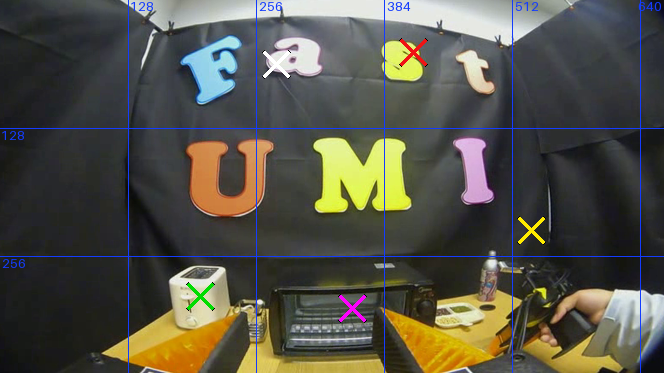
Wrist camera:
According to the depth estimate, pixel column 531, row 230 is 88 centimeters from the camera.
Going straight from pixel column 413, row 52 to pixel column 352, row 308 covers 114 centimeters.
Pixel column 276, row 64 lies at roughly 95 centimeters from the camera.
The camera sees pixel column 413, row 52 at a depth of 103 centimeters.
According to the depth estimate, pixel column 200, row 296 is 53 centimeters from the camera.
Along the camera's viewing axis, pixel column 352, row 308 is 65 centimeters out.
